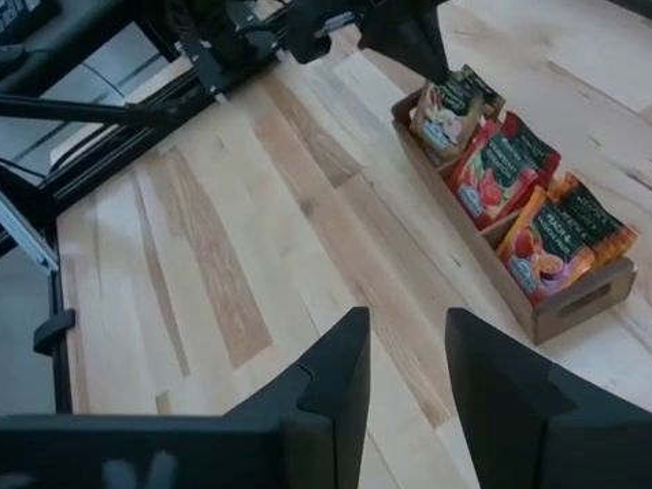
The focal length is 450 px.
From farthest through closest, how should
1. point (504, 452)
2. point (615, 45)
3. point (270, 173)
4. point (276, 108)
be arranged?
point (276, 108) > point (270, 173) > point (615, 45) > point (504, 452)

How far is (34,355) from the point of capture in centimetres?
56.4

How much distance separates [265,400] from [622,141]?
0.424 meters

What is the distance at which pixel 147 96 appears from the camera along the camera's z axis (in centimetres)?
75.8

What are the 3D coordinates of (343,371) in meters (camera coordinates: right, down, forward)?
(0.003, 0.021, 0.072)

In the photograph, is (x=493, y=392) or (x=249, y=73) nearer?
(x=493, y=392)

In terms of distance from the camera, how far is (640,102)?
37.9 cm

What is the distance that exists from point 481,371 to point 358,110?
1.609 ft

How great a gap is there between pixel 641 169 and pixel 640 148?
0.074 feet

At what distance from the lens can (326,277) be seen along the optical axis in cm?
43.6

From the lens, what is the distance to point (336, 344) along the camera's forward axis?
0.083 meters

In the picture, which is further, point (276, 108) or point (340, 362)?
point (276, 108)

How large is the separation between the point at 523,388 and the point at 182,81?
2.472 ft

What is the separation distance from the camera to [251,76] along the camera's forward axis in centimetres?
66.1

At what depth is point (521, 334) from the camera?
331mm

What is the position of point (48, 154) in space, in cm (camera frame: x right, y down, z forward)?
(-44.0, -14.4, 74.9)

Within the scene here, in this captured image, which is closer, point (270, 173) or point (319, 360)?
point (319, 360)

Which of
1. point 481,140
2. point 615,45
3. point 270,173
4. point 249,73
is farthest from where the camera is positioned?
point 249,73

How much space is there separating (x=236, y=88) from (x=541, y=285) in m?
0.526

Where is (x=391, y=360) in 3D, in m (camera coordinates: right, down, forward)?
(0.055, 0.097, 0.366)

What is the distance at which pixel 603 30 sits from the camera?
1.429ft

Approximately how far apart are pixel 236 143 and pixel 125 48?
523mm

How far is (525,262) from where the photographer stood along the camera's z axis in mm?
314
